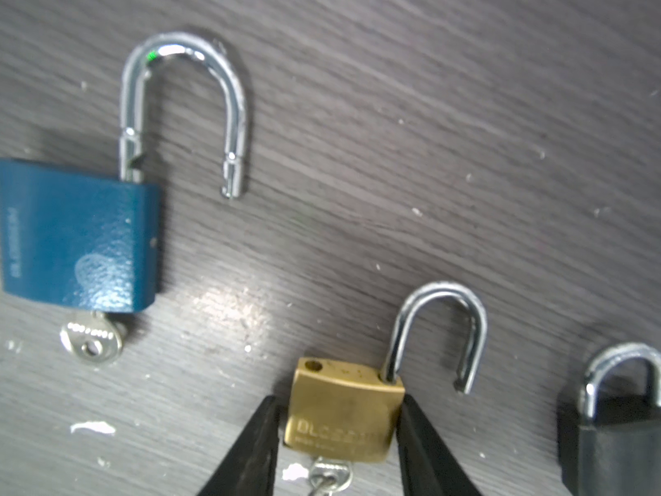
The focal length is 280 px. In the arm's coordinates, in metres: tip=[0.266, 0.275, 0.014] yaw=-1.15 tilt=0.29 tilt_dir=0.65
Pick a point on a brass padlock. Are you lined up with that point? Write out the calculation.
Brass padlock: pixel (346, 412)
Where the gripper would land: (335, 410)
Gap right in the picture ≈ 0.003 m
Gap up in the picture ≈ 0.005 m
Picture right, in the arm's axes = (cos(yaw), sin(yaw)) = (cos(-1.15), sin(-1.15)) = (0.408, -0.913)
Picture up, in the arm's axes = (-sin(yaw), cos(yaw)) = (0.913, 0.408)
Move = gap right × picture right + gap up × picture up = 0.003 × (0.408, -0.913) + 0.005 × (0.913, 0.408) = (0.006, -0.001) m
Goal = tip + move = (0.266, 0.275) + (0.006, -0.001) = (0.272, 0.274) m
Distance to move = √(0.006² + (-0.001)²) = 0.006 m
Lined up (within 0.02 m)? 0.006 < 0.02, so yes
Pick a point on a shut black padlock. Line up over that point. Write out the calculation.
Shut black padlock: pixel (621, 442)
Where the gripper would land: (335, 410)
Gap right in the picture ≈ 0.089 m
Gap up in the picture ≈ -0.002 m
Picture right, in the arm's axes = (cos(yaw), sin(yaw)) = (cos(-1.15), sin(-1.15)) = (0.408, -0.913)
Picture up, in the arm's axes = (-sin(yaw), cos(yaw)) = (0.913, 0.408)
Move = gap right × picture right + gap up × picture up = 0.089 × (0.408, -0.913) + (-0.002) × (0.913, 0.408) = (0.034, -0.082) m
Goal = tip + move = (0.266, 0.275) + (0.034, -0.082) = (0.300, 0.193) m
Distance to move = √(0.034² + (-0.082)²) = 0.089 m
Lined up already (within 0.02 m)? 0.089 ≥ 0.02, so no
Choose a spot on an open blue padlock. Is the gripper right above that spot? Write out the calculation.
Open blue padlock: pixel (75, 240)
Where the gripper would land: (335, 410)
Gap right in the picture ≈ -0.066 m
Gap up in the picture ≈ 0.057 m
Picture right, in the arm's axes = (cos(yaw), sin(yaw)) = (cos(-1.15), sin(-1.15)) = (0.408, -0.913)
Picture up, in the arm's axes = (-sin(yaw), cos(yaw)) = (0.913, 0.408)
Move = gap right × picture right + gap up × picture up = -0.066 × (0.408, -0.913) + 0.057 × (0.913, 0.408) = (0.025, 0.084) m
Goal = tip + move = (0.266, 0.275) + (0.025, 0.084) = (0.291, 0.359) m
Distance to move = √(0.025² + 0.084²) = 0.088 m
Lined up (within 0.02 m)? 0.088 ≥ 0.02, so no
